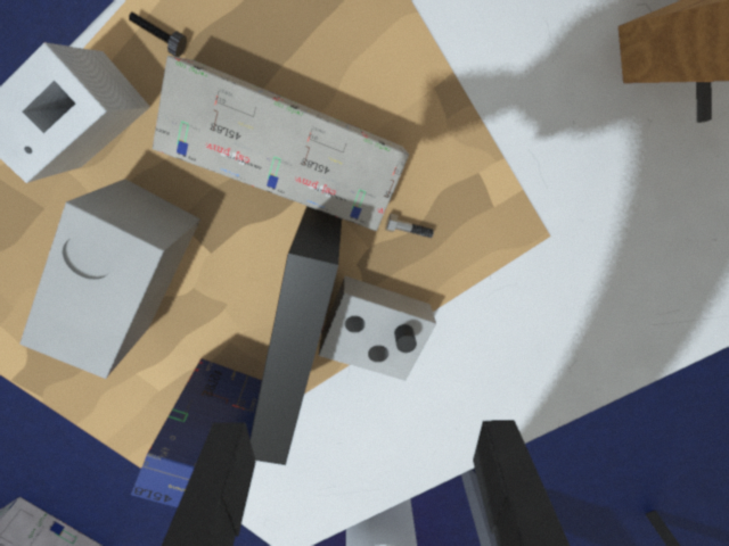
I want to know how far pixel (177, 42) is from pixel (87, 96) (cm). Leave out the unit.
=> 6
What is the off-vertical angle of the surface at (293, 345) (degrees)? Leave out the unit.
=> 90
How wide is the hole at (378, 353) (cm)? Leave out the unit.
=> 2
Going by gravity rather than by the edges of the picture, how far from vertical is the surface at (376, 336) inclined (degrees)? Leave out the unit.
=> 90
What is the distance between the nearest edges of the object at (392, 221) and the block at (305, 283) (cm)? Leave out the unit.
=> 3
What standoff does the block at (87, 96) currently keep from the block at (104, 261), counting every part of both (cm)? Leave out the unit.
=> 2
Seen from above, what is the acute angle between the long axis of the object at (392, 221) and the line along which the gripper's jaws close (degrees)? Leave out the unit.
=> 16
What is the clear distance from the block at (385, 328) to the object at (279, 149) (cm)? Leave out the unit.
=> 6
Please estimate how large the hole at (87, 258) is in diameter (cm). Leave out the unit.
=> 3
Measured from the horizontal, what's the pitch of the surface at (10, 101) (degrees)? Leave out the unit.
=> 0
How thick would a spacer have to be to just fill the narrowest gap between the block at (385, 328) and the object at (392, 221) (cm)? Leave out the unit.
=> 5
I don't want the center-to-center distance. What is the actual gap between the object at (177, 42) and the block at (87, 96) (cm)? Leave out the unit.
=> 3
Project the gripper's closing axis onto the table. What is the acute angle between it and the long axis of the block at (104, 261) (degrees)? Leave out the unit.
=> 57
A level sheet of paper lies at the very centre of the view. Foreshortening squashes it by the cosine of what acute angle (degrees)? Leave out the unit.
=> 25
